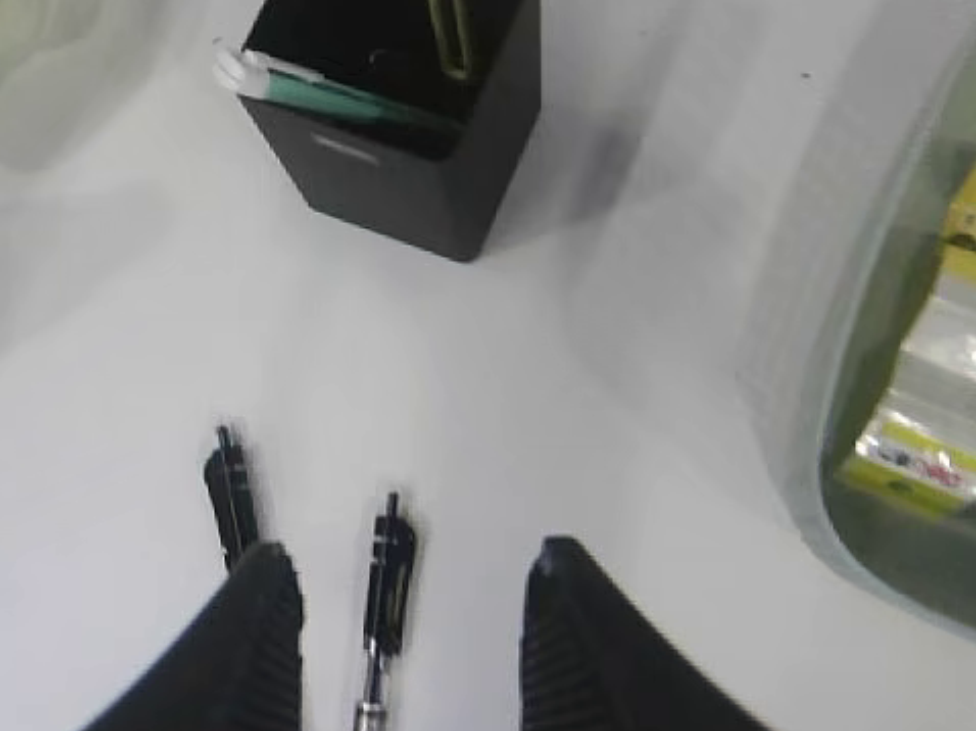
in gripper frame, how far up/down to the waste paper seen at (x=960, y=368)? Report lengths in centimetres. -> down 6.3 centimetres
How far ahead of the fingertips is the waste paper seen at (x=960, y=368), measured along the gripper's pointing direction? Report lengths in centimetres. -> 18.8 centimetres
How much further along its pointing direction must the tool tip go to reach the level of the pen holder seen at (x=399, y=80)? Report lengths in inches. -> 12.1 inches
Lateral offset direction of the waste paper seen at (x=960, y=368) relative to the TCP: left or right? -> right
